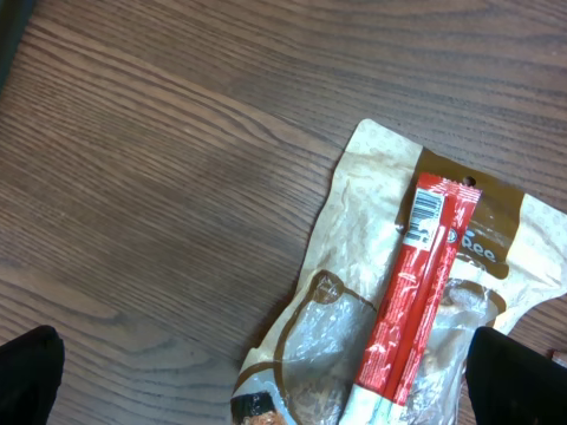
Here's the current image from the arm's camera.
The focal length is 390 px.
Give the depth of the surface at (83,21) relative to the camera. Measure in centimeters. 25.9 cm or so.
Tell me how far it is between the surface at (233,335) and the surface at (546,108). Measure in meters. About 0.254 m.
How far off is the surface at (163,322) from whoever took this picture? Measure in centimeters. Looks like 25.6 cm.
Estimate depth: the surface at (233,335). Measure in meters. It's about 0.255 m away.
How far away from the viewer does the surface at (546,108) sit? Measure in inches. Looks like 10.2 in.
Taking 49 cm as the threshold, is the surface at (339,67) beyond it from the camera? no
